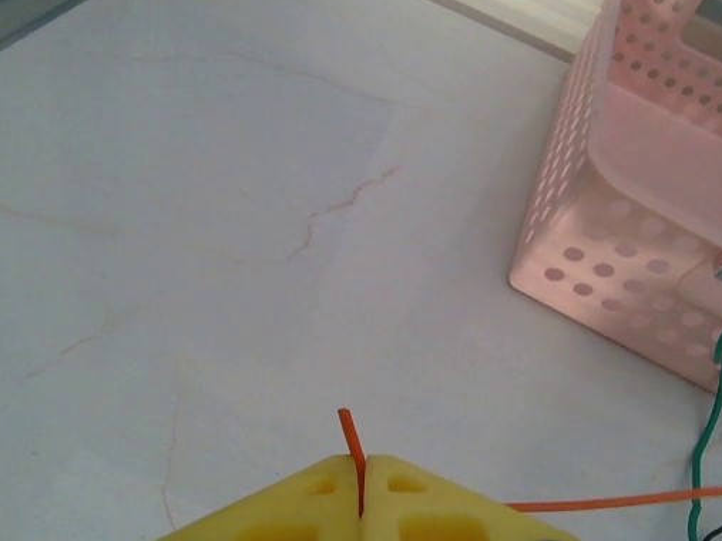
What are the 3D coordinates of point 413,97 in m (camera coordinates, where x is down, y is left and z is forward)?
(-0.110, -0.033, 0.357)

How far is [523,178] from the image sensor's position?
337 mm

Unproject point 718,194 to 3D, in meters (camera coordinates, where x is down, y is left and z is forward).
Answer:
(-0.052, -0.246, 0.386)

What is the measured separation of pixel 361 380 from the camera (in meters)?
0.221

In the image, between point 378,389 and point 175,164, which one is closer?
point 378,389

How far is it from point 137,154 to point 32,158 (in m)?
0.044

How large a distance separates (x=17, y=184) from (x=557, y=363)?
247 millimetres

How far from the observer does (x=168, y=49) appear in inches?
12.46

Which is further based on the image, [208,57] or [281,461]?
[208,57]

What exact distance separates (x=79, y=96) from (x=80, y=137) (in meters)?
0.030

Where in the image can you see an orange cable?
(638, 497)

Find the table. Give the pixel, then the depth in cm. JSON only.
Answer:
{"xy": [182, 194], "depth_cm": 25.4}

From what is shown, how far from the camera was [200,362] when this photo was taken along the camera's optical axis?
0.677 feet

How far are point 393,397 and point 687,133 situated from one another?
0.352m

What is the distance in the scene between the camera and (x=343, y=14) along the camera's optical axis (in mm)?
397

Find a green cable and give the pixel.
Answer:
(712, 407)

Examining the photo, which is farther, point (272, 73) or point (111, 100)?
point (272, 73)

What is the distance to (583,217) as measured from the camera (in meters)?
0.228

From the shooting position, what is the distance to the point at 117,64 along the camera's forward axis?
29.6 centimetres

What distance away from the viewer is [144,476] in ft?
0.580
